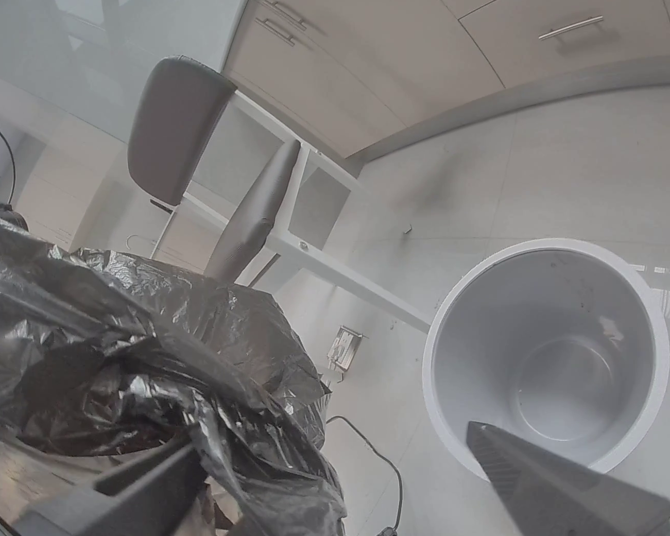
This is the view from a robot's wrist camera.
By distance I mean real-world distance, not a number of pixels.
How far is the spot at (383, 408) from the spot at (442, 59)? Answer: ~35in
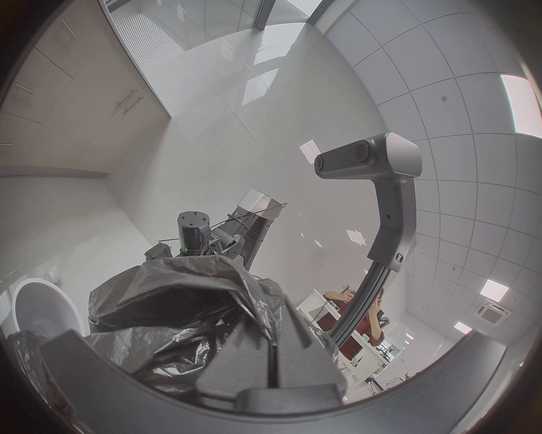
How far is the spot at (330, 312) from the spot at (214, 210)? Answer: ~46in
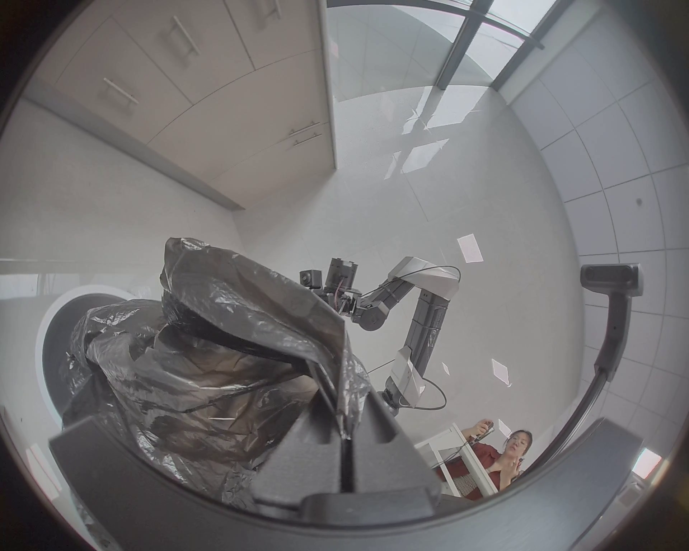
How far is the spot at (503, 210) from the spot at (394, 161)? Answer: ~37in
